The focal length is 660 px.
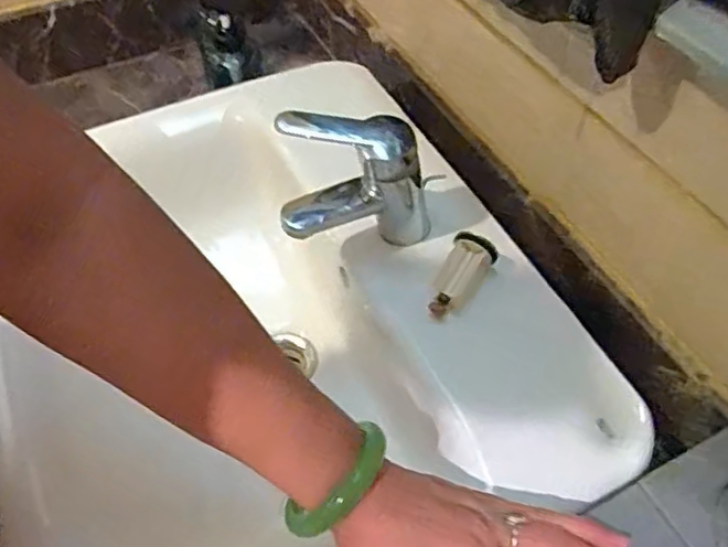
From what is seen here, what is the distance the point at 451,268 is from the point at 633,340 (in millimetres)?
157

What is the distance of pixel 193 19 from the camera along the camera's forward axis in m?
0.866

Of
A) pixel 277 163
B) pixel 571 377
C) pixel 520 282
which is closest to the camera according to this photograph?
pixel 571 377

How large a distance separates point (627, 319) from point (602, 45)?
235 mm

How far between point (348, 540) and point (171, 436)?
0.220 metres

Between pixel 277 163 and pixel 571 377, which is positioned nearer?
pixel 571 377

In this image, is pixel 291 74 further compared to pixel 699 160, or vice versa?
pixel 291 74

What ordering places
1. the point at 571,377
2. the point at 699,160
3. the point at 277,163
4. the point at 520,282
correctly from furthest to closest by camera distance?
the point at 277,163 → the point at 520,282 → the point at 571,377 → the point at 699,160

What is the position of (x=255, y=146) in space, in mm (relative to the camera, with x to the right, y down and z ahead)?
(-113, -133, 688)

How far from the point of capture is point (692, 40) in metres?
0.347

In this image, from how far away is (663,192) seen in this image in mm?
474

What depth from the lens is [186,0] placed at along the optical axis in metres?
0.857

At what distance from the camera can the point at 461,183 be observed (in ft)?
2.030

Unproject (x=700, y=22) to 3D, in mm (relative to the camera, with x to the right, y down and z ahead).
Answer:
(179, -133, 350)

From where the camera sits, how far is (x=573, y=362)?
495 millimetres

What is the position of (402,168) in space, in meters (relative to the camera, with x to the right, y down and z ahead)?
(0.029, -0.080, 0.501)

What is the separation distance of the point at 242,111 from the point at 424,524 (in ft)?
1.589

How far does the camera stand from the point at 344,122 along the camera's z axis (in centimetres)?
50.5

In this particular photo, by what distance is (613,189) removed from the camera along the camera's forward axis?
52.4 cm

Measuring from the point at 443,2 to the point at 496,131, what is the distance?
0.443 feet

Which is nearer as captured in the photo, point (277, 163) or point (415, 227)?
point (415, 227)

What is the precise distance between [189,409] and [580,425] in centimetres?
27.4

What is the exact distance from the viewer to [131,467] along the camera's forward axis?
1.697 ft
